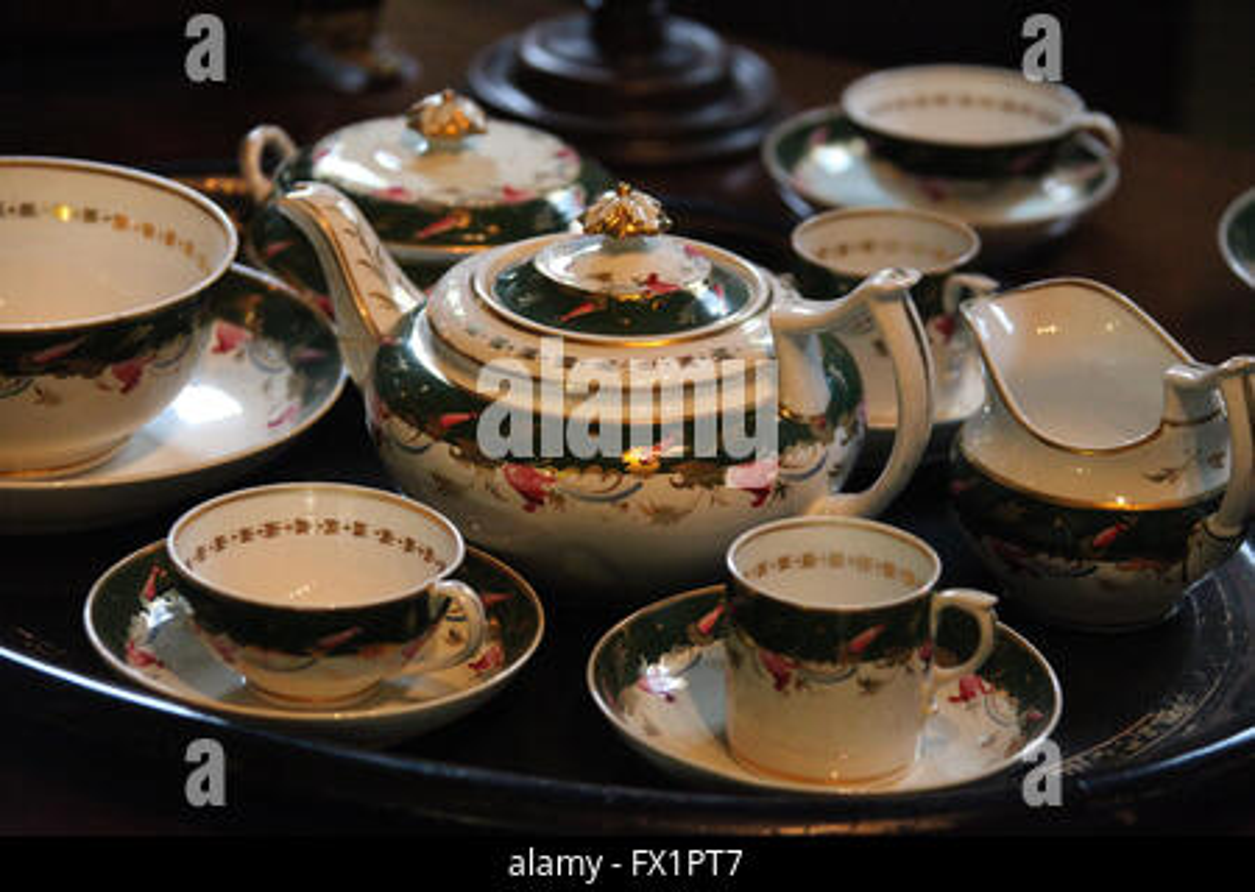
The small coffee cup at x=324, y=589 is approximately seventy-four millimetres in width.
The camera's distance to the small coffee cup at x=324, y=589 comes out to one thousand twelve millimetres.
Of the teapot lid at x=623, y=280 and the teapot at x=614, y=391, the object with the longer maximum extent is the teapot.
Measured along its longest side, the sugar bowl lid at x=453, y=177 is about one hundred twenty-five millimetres.
End to end, the small coffee cup at x=324, y=589 spans about one hundred five millimetres.
In the real world, the longest dimension of the saucer at x=690, y=703 is about one hundred fifty-four millimetres.
The saucer at x=690, y=703 is at a depth of nine hundred ninety-four millimetres.
The teapot at x=614, y=391 sits one thousand eleven millimetres from the camera.
